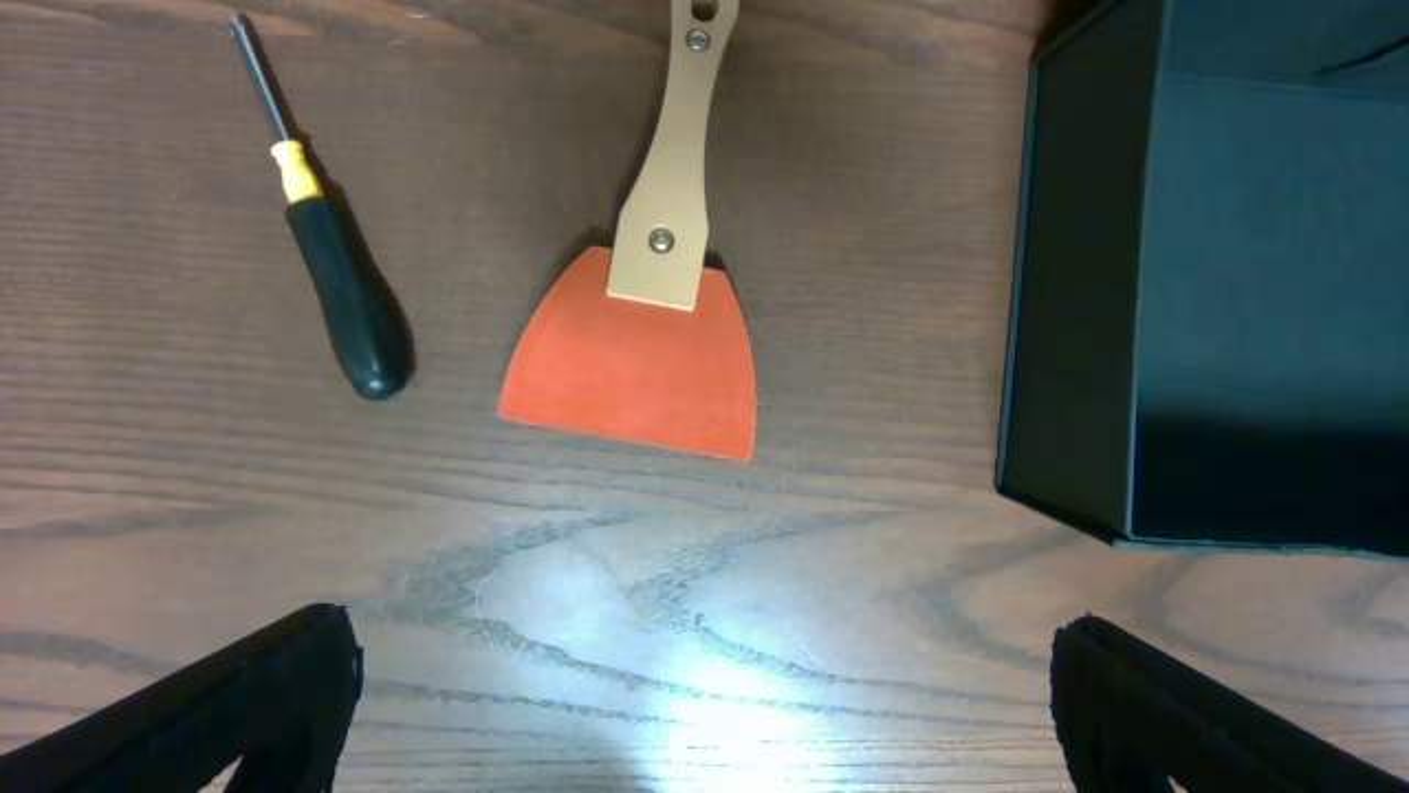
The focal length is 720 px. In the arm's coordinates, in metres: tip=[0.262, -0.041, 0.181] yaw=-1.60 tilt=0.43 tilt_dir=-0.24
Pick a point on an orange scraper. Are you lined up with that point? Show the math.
Orange scraper: pixel (632, 360)
Where the gripper would land: (660, 464)
Error right in the picture ≈ -0.011 m
Error up in the picture ≈ 0.042 m
Picture right, in the arm's axes = (cos(yaw), sin(yaw)) = (cos(-1.60), sin(-1.60)) = (-0.029, -1.000)
Picture up, in the arm's axes = (-sin(yaw), cos(yaw)) = (1.000, -0.029)
Move = error right * picture right + error up * picture up = -0.011 * (-0.029, -1.000) + 0.042 * (1.000, -0.029) = (0.042, 0.010) m
New position = tip + move = (0.262, -0.041) + (0.042, 0.010) = (0.304, -0.031) m
Length of the move = sqrt(0.042^2 + 0.010^2) = 0.043 m
Lined up (within 0.02 m)? 0.043 >= 0.02, so no
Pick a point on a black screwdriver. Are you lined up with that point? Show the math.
Black screwdriver: pixel (368, 333)
Where the gripper would land: (660, 464)
Error right in the picture ≈ -0.107 m
Error up in the picture ≈ 0.050 m
Picture right, in the arm's axes = (cos(yaw), sin(yaw)) = (cos(-1.60), sin(-1.60)) = (-0.029, -1.000)
Picture up, in the arm's axes = (-sin(yaw), cos(yaw)) = (1.000, -0.029)
Move = error right * picture right + error up * picture up = -0.107 * (-0.029, -1.000) + 0.050 * (1.000, -0.029) = (0.053, 0.106) m
New position = tip + move = (0.262, -0.041) + (0.053, 0.106) = (0.315, 0.065) m
Length of the move = sqrt(0.053^2 + 0.106^2) = 0.119 m
Lined up (within 0.02 m)? 0.119 >= 0.02, so no
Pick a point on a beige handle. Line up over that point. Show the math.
Beige handle: pixel (663, 227)
Where the gripper would land: (660, 464)
Error right in the picture ≈ -0.001 m
Error up in the picture ≈ 0.091 m
Picture right, in the arm's axes = (cos(yaw), sin(yaw)) = (cos(-1.60), sin(-1.60)) = (-0.029, -1.000)
Picture up, in the arm's axes = (-sin(yaw), cos(yaw)) = (1.000, -0.029)
Move = error right * picture right + error up * picture up = -0.001 * (-0.029, -1.000) + 0.091 * (1.000, -0.029) = (0.091, -0.002) m
New position = tip + move = (0.262, -0.041) + (0.091, -0.002) = (0.353, -0.043) m
Length of the move = sqrt(0.091^2 + (-0.002)^2) = 0.091 m
Lined up before the move (within 0.02 m)? 0.091 >= 0.02, so no
